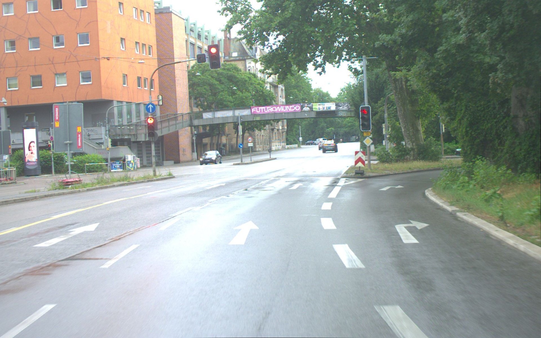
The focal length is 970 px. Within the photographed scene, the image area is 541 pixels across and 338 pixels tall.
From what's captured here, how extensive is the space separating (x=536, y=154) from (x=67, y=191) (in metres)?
16.6

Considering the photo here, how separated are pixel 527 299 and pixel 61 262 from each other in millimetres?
6587

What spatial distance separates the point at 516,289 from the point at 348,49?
155ft

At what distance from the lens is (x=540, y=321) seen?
8.60m

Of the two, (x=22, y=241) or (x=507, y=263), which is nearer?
(x=507, y=263)

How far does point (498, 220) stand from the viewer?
62.1 feet

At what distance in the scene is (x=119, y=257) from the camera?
13.8 metres

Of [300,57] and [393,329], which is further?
[300,57]

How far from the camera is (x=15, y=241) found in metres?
16.8

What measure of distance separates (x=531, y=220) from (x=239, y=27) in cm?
4447

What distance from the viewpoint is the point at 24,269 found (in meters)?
12.5

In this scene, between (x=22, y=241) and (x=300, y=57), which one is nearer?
(x=22, y=241)

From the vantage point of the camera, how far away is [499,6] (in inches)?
929

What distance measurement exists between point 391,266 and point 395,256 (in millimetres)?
1077

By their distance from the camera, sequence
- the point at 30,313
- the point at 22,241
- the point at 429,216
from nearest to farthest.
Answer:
the point at 30,313 < the point at 22,241 < the point at 429,216

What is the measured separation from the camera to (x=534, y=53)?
74.2ft

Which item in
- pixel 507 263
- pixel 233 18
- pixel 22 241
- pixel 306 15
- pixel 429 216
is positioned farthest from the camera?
pixel 233 18

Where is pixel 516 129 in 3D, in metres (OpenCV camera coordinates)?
(8.88, -1.28, 34.58)

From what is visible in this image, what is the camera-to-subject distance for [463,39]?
2812cm

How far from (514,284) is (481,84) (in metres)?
19.9

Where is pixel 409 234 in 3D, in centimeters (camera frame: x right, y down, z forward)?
(250, 122, 1713)

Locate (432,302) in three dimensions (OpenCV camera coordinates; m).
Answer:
(1.63, 1.36, 9.64)

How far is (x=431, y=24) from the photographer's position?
1181 inches
